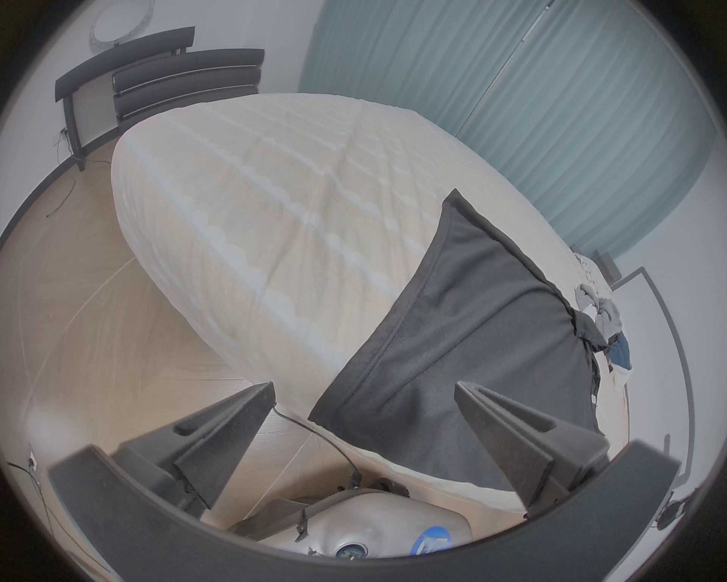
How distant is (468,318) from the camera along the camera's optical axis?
7.17 inches

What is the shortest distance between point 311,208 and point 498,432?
0.689 feet

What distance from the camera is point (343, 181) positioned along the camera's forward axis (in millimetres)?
226

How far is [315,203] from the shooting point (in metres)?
0.19

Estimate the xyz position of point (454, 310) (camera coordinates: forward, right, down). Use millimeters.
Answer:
(179, 88, 19)

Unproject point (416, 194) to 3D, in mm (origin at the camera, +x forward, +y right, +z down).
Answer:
(278, 83, -148)

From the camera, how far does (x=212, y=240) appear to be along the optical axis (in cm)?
13.3

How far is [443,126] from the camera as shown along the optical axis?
1.17 m

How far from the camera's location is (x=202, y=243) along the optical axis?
130mm

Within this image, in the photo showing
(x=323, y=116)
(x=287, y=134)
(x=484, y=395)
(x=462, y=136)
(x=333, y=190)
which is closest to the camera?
(x=484, y=395)

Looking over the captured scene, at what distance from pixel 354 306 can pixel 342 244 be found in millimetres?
60

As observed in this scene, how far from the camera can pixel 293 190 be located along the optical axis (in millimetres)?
186

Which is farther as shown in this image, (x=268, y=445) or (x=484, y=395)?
(x=268, y=445)

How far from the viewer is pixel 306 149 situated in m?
0.24

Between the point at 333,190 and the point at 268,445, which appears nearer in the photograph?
the point at 333,190

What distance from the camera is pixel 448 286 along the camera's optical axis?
19.1 cm

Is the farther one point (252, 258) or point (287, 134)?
point (287, 134)

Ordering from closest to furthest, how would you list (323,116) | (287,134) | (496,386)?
(496,386), (287,134), (323,116)

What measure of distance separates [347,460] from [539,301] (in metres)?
0.57

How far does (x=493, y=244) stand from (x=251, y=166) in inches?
14.33

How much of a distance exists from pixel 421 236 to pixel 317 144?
21.4cm

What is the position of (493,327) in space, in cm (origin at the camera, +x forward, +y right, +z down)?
(18.9, 14.3, 4.0)

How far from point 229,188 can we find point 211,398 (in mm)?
481
